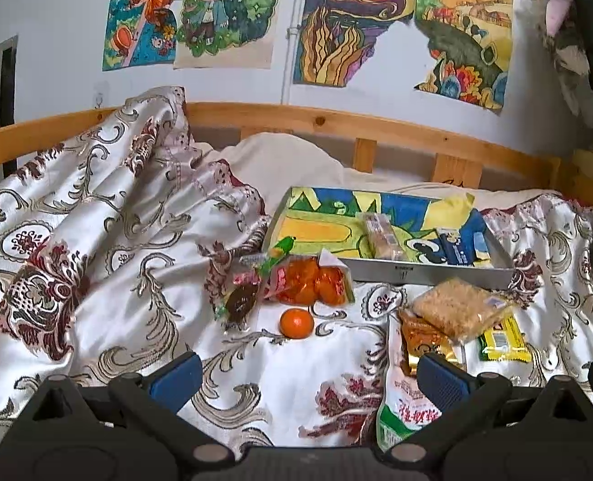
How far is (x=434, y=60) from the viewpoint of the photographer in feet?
2.23

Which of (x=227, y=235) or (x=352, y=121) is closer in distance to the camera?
(x=227, y=235)

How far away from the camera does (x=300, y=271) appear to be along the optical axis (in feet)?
1.28

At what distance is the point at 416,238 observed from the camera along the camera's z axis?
1.772 feet

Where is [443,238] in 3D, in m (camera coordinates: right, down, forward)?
(0.244, -0.007, 0.523)

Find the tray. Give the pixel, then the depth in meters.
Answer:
[424,272], 0.412 meters

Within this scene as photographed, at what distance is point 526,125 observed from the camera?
0.69 m

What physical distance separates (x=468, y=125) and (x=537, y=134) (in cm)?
21.2

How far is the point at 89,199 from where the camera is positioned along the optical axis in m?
0.36

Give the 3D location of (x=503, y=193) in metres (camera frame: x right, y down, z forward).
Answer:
(0.456, -0.116, 0.643)

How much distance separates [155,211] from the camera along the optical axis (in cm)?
50.0

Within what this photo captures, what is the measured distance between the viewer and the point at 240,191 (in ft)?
1.88

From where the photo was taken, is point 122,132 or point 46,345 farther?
point 122,132

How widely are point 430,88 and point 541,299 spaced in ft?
1.85

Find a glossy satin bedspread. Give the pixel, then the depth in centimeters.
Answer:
(94, 250), 32.6 centimeters

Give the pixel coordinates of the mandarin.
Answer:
[296, 322]

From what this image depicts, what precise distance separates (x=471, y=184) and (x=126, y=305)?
744 mm

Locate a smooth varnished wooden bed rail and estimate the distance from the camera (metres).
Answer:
(352, 126), 0.708 metres

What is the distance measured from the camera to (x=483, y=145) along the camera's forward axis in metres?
0.67

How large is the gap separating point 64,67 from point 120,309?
0.98 meters

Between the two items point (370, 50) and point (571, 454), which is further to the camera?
point (370, 50)
